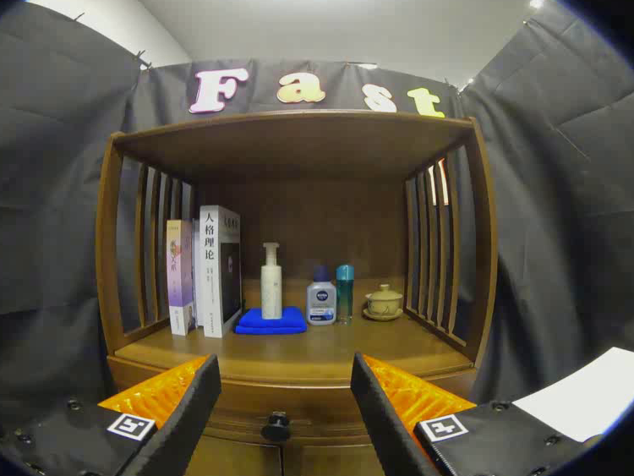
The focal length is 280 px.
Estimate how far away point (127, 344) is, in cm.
37.0
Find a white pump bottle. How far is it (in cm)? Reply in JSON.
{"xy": [270, 270], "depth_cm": 55.9}
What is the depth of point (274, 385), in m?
0.305
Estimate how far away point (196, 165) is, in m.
0.492
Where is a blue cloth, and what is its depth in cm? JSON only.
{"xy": [254, 325], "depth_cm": 49.2}
